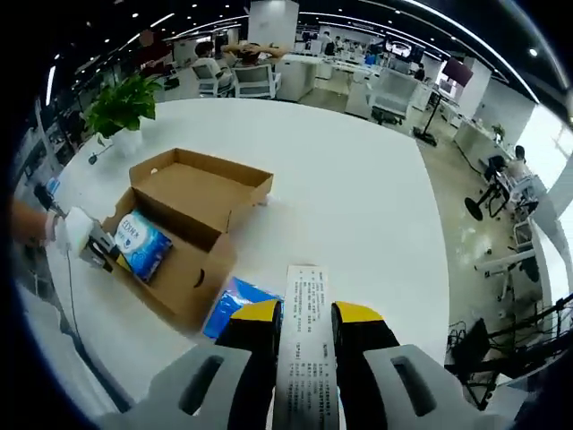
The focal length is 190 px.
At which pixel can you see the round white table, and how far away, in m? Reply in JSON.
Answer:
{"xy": [358, 197], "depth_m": 0.436}

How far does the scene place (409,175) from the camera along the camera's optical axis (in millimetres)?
524

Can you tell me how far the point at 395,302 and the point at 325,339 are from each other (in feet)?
0.942

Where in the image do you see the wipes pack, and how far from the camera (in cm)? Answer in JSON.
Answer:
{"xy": [142, 246], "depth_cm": 25.5}

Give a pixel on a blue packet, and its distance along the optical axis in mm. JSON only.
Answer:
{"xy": [233, 304], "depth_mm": 218}

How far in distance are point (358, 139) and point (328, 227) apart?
411 millimetres

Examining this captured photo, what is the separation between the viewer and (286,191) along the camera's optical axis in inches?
16.77

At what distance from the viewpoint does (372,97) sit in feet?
5.474

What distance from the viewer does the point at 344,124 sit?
2.214ft

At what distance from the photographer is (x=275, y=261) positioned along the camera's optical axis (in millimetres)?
327

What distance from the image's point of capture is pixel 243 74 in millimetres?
1635

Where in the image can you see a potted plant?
(121, 102)

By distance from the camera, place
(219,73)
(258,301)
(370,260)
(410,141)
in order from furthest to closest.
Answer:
(219,73) > (410,141) > (370,260) > (258,301)

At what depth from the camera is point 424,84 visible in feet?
10.481

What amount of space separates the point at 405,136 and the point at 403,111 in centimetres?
145.5

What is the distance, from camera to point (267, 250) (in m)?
0.338

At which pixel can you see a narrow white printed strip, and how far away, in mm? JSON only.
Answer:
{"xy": [303, 359], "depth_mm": 70}

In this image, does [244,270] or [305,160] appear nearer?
[244,270]

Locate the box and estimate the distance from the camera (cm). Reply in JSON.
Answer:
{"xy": [192, 193], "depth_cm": 31.7}

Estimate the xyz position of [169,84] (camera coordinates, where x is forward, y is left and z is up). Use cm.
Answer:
(348.2, 380.1, 391.6)

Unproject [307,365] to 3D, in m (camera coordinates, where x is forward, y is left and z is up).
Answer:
(0.067, -0.004, -0.067)

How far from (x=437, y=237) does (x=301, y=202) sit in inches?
14.12

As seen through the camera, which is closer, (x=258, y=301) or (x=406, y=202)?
(x=258, y=301)
